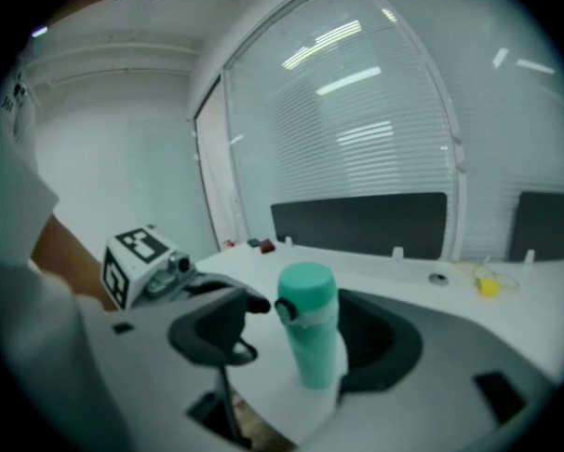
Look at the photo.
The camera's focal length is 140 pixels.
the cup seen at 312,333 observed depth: 12 centimetres.
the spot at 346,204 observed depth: 52 centimetres.
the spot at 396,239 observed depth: 42 centimetres.
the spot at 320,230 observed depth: 64 centimetres.
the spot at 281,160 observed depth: 72 centimetres.
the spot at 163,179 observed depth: 136 centimetres.
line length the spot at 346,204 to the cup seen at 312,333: 50 centimetres.
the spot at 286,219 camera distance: 76 centimetres.
